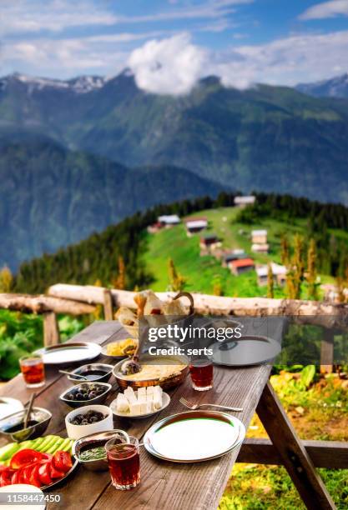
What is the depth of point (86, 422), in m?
1.633
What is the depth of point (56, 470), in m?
1.434
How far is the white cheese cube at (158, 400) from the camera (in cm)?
178.5
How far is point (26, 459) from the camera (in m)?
1.495
